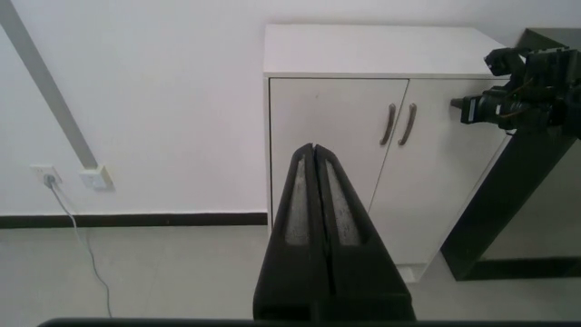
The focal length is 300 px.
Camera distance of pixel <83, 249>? roughly 49.2 in
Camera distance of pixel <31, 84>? roughly 34.9 in
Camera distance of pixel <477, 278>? roughly 47.1 in
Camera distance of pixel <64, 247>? roughly 49.4 in
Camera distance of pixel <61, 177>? roughly 44.8 in
